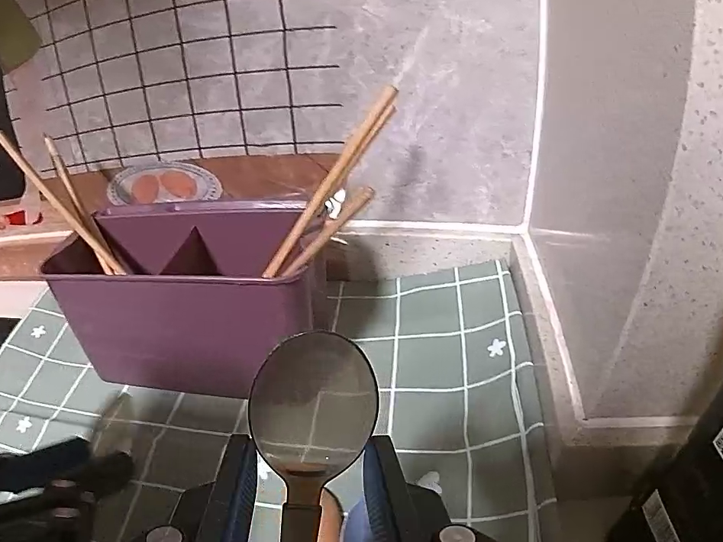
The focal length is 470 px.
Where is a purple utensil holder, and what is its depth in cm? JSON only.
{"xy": [196, 321], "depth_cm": 27.7}
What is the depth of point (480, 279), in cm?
35.5
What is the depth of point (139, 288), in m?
0.267
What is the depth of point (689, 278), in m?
0.148
